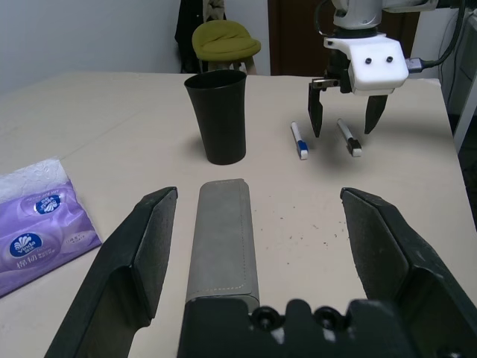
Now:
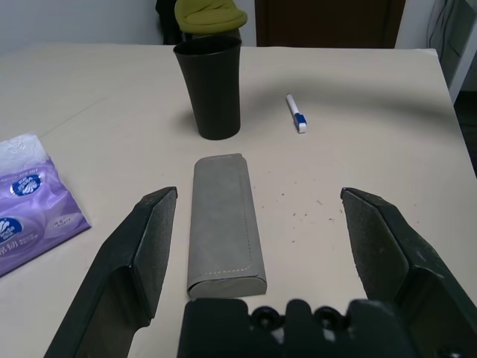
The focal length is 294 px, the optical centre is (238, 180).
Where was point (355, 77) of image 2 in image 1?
[358, 106]
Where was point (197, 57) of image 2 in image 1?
[205, 91]
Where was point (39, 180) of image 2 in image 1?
[59, 200]
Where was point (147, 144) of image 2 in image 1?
[159, 167]
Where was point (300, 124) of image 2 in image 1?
[302, 151]
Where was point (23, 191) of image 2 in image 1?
[45, 209]
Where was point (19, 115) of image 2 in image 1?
[44, 138]
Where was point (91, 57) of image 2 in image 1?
[112, 85]
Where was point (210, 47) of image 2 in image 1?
[218, 80]
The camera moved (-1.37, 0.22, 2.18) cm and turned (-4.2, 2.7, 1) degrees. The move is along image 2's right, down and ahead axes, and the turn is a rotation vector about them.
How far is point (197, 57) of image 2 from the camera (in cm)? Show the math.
In image 1: (205, 91)
Lens distortion: small
With the camera's turn undone = (205, 91) rotated by (4.2, -2.7, -1) degrees = (188, 67)
Parallax in y = 67 − 57 = 10 px
Pixels from centre = 67 − 180 = -113 px
Depth = (focal length × move down − pixels from centre × move ahead) / parallax = (294 × 0.22 − (-113) × 2.18) / 10 = (64.68 − (-246.34)) / 10 = 311.02 / 10 = 31.1 cm
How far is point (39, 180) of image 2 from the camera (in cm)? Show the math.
In image 1: (59, 200)
Lens distortion: small
With the camera's turn undone = (59, 200) rotated by (4.2, -2.7, -1) degrees = (40, 182)
Parallax in y = 182 − 180 = 2 px, too small to triangulate
Depth by eye ≈ 25.6 cm
